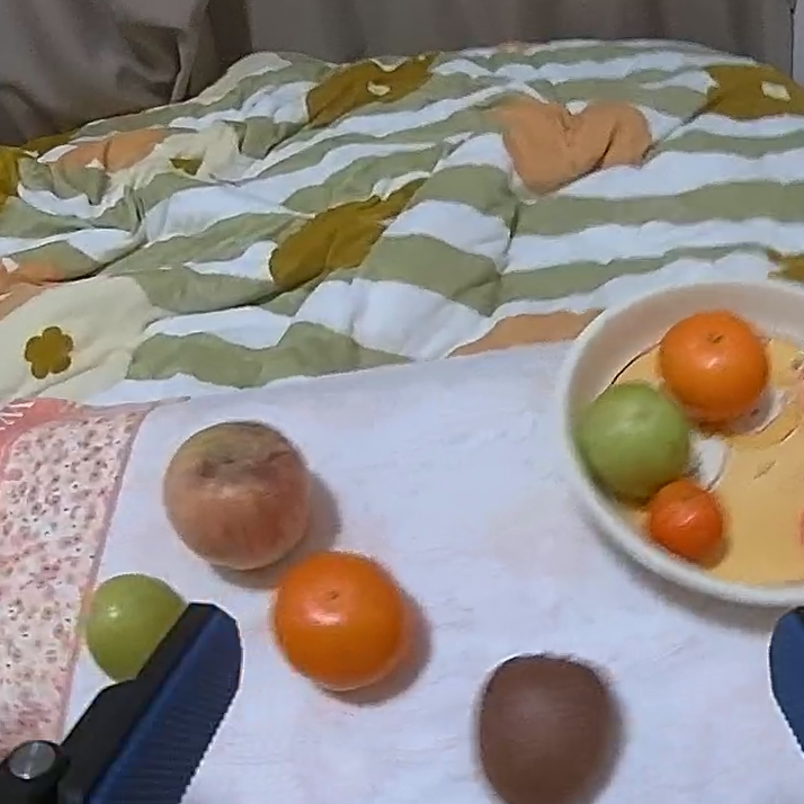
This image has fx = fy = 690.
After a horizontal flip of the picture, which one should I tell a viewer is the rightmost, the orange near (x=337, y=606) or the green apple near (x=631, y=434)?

the orange

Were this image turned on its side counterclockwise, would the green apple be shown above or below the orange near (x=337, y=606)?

above

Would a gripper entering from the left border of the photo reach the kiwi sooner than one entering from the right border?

no

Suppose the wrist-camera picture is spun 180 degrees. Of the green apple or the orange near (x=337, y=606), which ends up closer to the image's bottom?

the green apple

